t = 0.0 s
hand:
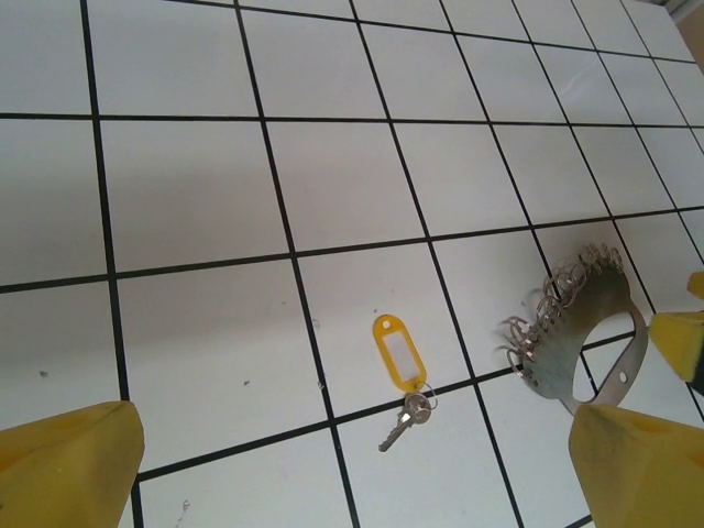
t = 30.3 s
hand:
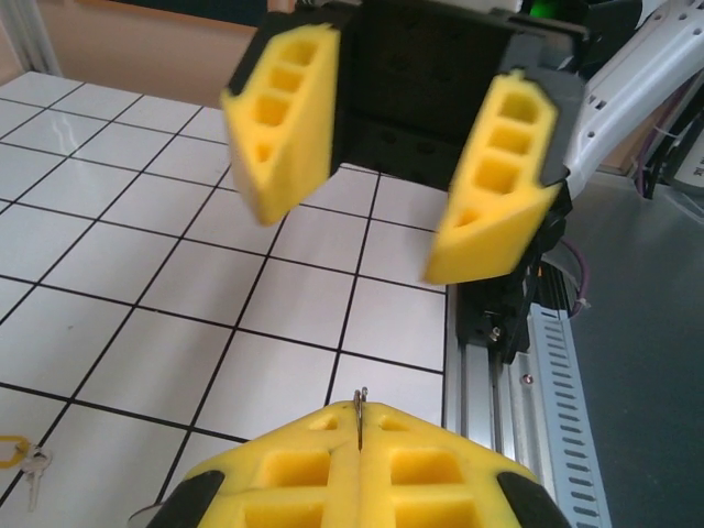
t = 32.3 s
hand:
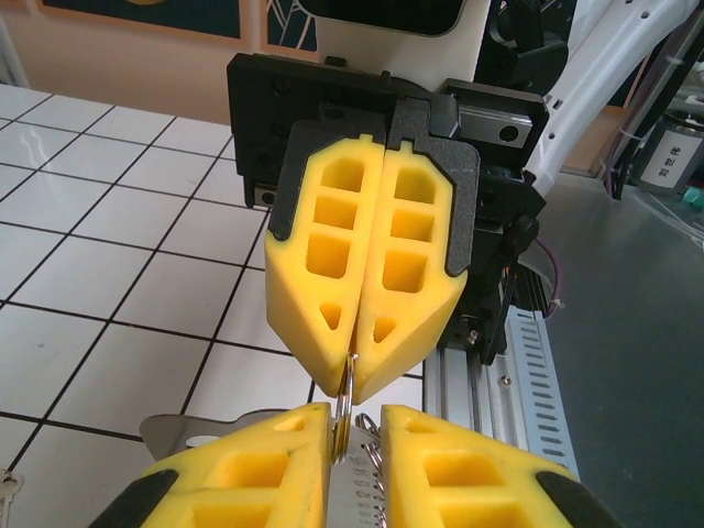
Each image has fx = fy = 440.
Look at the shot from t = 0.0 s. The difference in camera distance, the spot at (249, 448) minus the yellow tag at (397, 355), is -1.8 inches.
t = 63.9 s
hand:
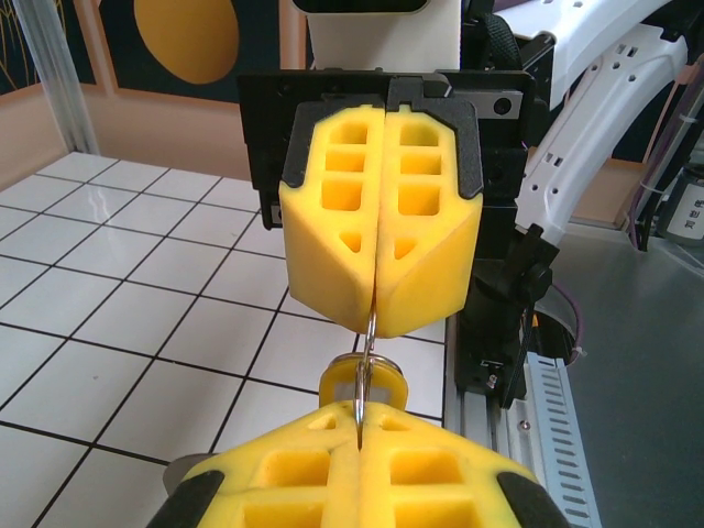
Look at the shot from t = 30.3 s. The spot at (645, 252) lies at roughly 22.1 inches from the camera.
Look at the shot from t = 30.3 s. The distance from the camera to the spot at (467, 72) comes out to 5.9 inches.
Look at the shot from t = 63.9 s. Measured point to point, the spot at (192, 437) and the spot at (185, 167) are 23.6 inches apart.
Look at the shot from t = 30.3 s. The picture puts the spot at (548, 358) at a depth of 16.8 inches.
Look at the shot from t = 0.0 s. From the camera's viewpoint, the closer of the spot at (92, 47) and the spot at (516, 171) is the spot at (92, 47).
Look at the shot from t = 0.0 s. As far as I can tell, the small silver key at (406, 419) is 10.0 inches from the camera.
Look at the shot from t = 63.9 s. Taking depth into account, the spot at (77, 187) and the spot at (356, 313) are 30.2 inches apart.
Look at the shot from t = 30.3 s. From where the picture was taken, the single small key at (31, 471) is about 12.0 inches away.
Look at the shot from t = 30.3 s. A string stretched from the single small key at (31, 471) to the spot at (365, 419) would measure 13.4 inches.
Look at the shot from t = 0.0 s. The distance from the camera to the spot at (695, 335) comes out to 8.6 inches.
